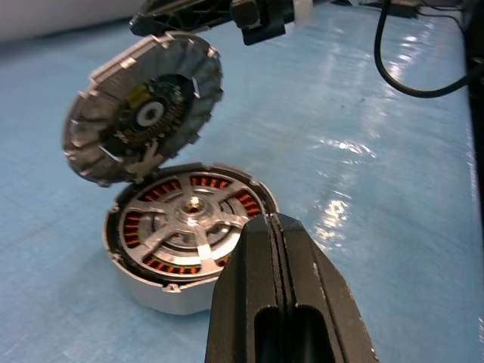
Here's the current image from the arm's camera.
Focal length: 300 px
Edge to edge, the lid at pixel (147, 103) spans 9.4 centimeters.
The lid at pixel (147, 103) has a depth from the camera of 15.4 centimeters.
